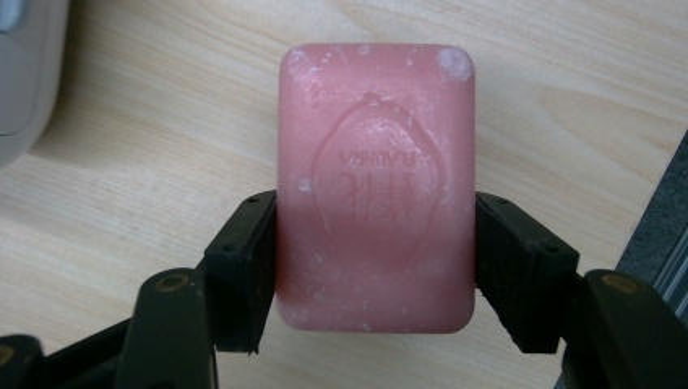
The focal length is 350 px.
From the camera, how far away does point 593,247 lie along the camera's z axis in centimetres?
14.5

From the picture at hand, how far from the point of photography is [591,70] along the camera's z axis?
0.135 meters

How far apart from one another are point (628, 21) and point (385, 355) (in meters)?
0.166

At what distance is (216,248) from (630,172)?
158mm

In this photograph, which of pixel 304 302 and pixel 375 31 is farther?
pixel 375 31

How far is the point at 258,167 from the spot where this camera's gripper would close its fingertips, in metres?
0.060

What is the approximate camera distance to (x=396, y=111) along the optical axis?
8.5 cm

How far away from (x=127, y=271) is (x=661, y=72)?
0.236 m

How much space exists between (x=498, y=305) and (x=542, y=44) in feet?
0.352

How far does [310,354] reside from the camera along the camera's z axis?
0.160 metres

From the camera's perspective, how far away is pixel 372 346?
0.517 ft

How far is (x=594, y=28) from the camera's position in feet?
0.436

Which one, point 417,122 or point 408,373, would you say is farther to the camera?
point 408,373

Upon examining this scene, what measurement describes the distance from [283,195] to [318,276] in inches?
0.87

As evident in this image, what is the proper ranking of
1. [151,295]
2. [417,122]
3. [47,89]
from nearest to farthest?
[151,295]
[417,122]
[47,89]

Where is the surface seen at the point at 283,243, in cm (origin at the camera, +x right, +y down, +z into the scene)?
(-1.5, 1.3, 8.9)

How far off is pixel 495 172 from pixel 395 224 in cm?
7.7

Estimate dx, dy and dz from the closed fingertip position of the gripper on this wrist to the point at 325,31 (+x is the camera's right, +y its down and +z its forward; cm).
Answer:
(-1.6, -7.1, 2.7)

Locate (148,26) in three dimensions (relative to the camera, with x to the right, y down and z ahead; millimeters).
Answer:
(-80, -69, 144)

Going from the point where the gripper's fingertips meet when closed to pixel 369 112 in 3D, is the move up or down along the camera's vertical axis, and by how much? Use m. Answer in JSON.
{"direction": "up", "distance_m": 0.026}

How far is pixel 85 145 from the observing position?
0.152 meters

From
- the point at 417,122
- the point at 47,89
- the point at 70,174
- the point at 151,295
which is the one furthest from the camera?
the point at 70,174

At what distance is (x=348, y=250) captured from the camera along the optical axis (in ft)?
0.285

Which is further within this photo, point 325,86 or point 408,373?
point 408,373

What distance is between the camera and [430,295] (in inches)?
3.45

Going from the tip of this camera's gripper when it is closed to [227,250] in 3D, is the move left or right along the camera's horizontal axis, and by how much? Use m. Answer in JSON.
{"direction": "left", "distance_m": 0.032}

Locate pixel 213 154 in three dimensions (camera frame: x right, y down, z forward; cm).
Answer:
(-5.5, -1.7, 15.0)
